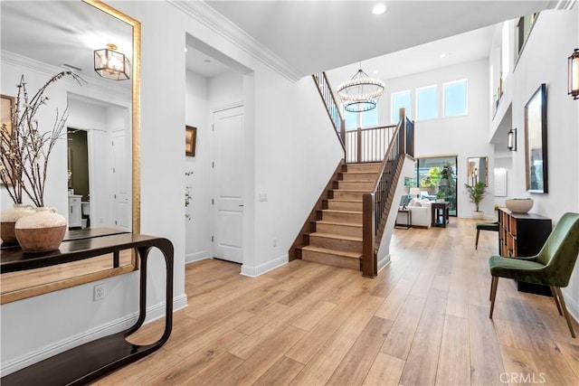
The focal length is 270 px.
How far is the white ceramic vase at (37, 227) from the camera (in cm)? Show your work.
Opposite edges: (14, 229), (66, 229)
Real size: about 27.7 cm
Size in pixels = 66 - 14 = 52 px
Depth = focal length * real size / size in pixels = 270 * 27.7 / 52 = 143.8 cm
